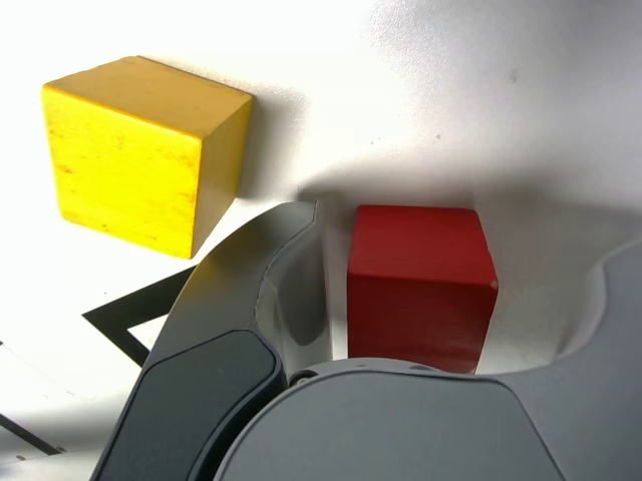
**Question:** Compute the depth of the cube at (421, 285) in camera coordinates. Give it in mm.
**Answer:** 106 mm

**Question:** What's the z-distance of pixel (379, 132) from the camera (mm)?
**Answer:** 124 mm

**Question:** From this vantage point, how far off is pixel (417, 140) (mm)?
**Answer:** 123 mm

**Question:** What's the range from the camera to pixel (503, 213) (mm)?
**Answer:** 132 mm

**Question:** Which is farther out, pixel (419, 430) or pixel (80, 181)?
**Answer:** pixel (80, 181)

